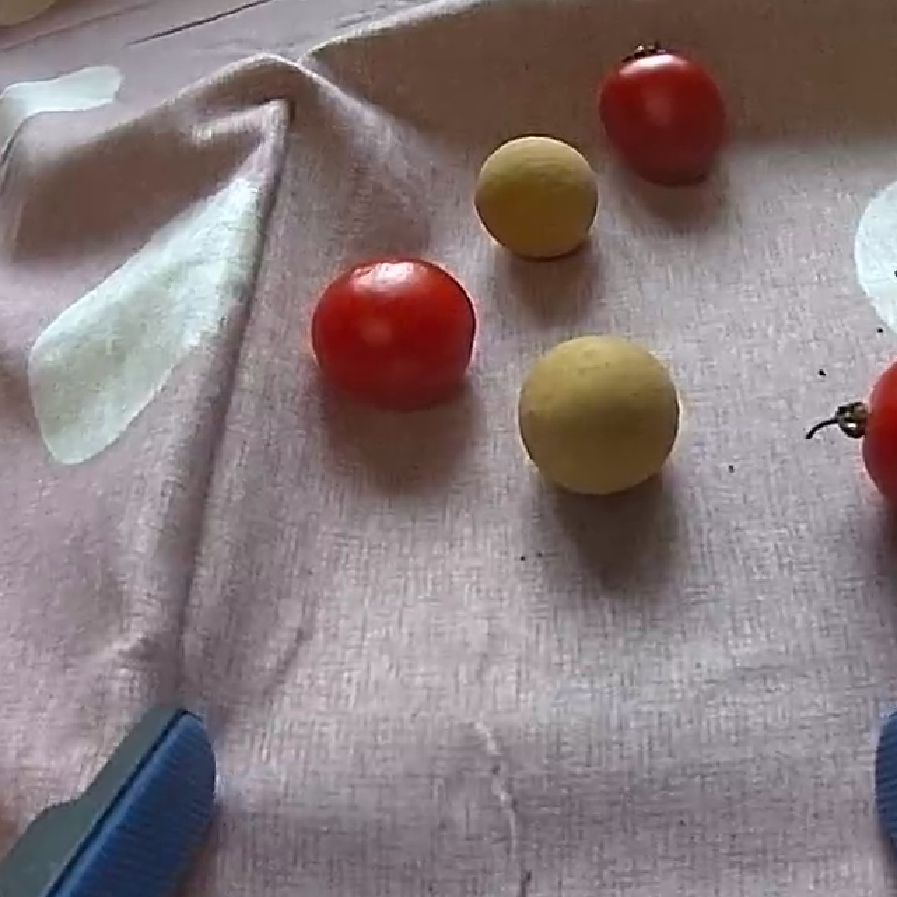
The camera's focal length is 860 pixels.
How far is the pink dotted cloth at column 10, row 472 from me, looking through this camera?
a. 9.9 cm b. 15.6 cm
b. 15.6 cm
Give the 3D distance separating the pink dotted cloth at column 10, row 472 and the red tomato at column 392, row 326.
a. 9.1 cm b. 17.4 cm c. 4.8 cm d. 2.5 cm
a. 9.1 cm
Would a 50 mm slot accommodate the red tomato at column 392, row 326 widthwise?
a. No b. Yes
b. Yes
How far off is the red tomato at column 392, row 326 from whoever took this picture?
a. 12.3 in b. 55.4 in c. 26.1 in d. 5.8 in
d. 5.8 in
